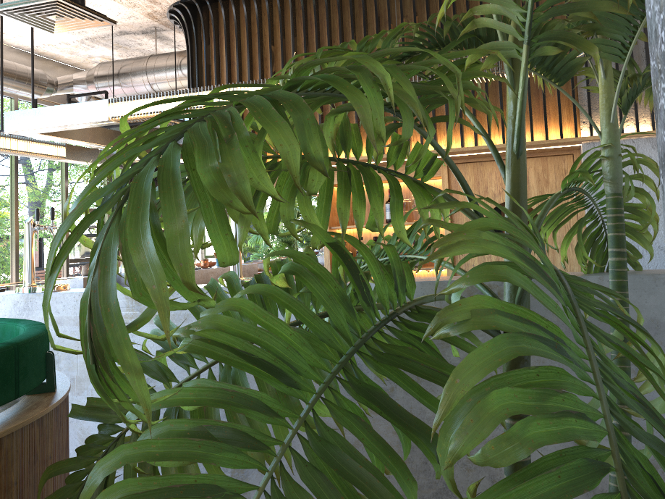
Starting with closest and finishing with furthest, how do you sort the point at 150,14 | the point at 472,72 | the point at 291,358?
1. the point at 291,358
2. the point at 472,72
3. the point at 150,14

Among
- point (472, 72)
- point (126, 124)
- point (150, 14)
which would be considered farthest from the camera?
point (150, 14)

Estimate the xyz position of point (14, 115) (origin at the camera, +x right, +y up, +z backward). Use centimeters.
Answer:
(-226, 96, -469)

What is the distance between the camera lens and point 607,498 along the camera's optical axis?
844 mm

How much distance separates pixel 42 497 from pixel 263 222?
1.13m

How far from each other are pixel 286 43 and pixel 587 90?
240 cm

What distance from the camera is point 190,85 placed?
18.2 ft

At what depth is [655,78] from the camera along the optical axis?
0.89 meters

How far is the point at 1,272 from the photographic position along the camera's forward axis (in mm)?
9423

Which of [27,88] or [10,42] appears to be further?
[10,42]

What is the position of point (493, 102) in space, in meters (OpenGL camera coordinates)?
(1.18, 1.08, -4.59)

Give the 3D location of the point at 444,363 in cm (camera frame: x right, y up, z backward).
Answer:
(25, -25, -143)

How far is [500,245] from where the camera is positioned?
40.2 inches

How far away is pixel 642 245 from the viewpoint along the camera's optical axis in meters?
3.12

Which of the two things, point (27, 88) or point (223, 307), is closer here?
point (223, 307)

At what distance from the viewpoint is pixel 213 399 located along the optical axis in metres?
1.29

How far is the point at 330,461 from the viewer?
1.25 meters

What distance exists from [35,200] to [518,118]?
9488 mm

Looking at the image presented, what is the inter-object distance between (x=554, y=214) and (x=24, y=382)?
2.07 m

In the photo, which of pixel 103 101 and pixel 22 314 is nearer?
pixel 22 314

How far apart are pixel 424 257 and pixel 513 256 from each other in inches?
54.6

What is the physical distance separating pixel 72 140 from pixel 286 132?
4.73 m

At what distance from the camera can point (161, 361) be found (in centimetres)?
210
